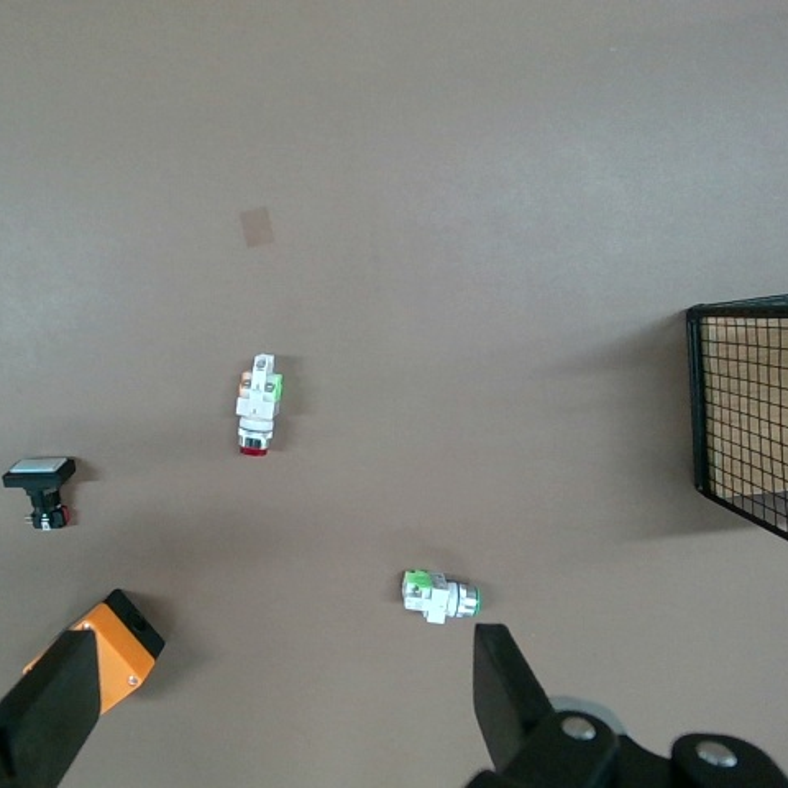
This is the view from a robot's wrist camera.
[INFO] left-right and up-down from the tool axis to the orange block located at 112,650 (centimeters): left 16.9 / down 17.3
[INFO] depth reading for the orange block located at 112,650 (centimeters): 51.8
